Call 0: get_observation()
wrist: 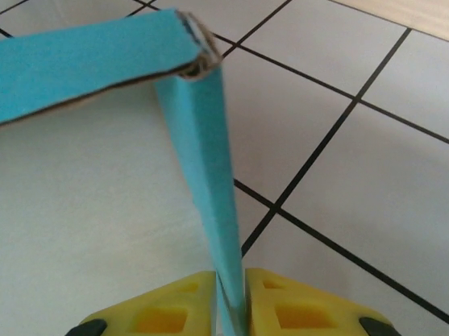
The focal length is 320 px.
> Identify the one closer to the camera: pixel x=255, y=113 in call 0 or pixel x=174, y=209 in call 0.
pixel x=174, y=209 in call 0
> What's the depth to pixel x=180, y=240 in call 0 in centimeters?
15.8 cm
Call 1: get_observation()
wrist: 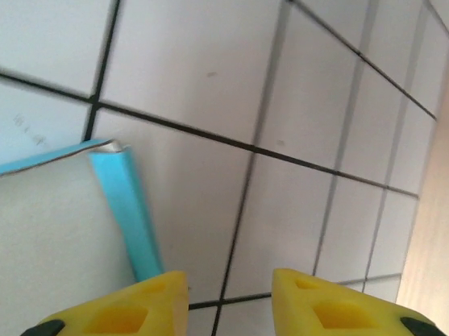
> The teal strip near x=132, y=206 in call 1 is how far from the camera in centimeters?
14.0 cm
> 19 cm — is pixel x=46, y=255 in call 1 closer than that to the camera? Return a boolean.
true
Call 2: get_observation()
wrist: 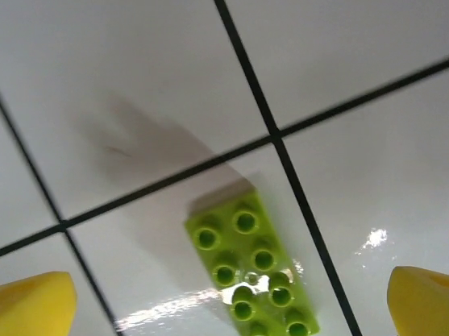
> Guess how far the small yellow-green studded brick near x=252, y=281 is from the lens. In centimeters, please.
12.6 cm
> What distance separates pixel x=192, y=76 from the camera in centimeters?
12.3 cm
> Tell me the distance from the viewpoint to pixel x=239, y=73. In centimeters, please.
12.1 cm
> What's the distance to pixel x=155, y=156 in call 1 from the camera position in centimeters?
15.9 cm
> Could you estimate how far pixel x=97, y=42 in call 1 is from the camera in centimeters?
13.4 cm
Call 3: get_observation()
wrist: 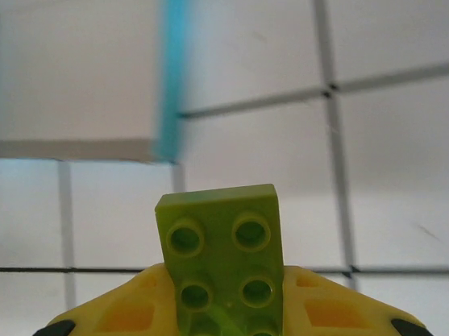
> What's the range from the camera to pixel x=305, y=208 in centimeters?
18.0 cm
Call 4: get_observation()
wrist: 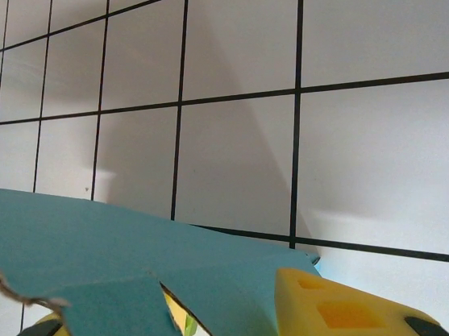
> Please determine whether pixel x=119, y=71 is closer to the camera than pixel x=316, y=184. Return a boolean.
false
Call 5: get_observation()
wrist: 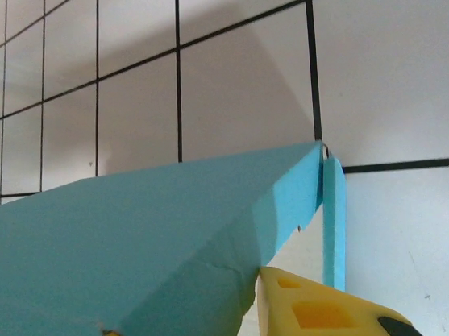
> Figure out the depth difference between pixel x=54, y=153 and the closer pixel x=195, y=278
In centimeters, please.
26.4 cm
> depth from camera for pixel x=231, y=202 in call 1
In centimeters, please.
19.6 cm
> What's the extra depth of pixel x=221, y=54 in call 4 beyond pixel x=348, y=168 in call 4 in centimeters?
5.3 cm
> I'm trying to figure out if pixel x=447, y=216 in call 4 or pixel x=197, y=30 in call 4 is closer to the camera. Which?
pixel x=447, y=216 in call 4
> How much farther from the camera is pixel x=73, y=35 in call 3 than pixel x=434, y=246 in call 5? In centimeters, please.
10.7 cm
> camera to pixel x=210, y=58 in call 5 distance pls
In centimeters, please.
21.8 cm
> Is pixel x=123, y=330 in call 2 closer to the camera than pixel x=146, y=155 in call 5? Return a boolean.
true
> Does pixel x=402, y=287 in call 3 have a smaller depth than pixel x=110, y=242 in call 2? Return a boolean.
false
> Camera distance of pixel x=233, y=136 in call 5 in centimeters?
20.4 cm
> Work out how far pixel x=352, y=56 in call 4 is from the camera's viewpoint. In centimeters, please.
20.1 cm
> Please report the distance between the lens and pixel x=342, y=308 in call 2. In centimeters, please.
13.3 cm
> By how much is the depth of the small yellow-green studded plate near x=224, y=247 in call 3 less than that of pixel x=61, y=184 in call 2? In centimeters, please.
5.5 cm
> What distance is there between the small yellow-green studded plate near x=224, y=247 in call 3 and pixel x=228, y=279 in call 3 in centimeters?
0.9 cm
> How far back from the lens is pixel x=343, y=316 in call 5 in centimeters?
6.6 cm
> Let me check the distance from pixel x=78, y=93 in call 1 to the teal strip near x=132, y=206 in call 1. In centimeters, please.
5.3 cm
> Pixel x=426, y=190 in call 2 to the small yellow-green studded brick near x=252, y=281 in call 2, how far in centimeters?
7.6 cm
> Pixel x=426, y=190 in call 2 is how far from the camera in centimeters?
12.2 cm
